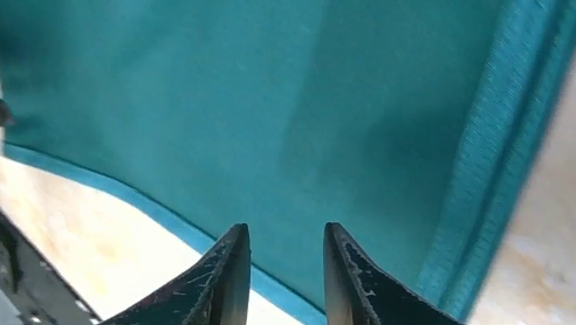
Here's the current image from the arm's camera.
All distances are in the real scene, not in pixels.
[INFO] pixel (40,88) ↔ pixel (547,60) distance: 0.236m.
[INFO] viewer distance to pixel (540,179): 0.122m.
[INFO] depth order pixel (415,240) vs pixel (547,60) - farther: Pixel (415,240).
[INFO] deeper of pixel (29,37) and pixel (390,263): Pixel (29,37).
